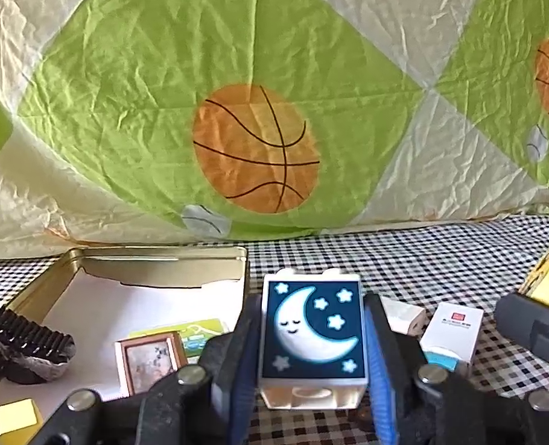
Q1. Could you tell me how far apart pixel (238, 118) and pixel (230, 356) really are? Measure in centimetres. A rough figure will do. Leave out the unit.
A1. 37

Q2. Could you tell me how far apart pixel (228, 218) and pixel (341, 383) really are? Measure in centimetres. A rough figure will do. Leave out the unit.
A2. 38

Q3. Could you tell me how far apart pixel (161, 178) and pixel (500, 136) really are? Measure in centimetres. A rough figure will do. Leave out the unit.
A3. 50

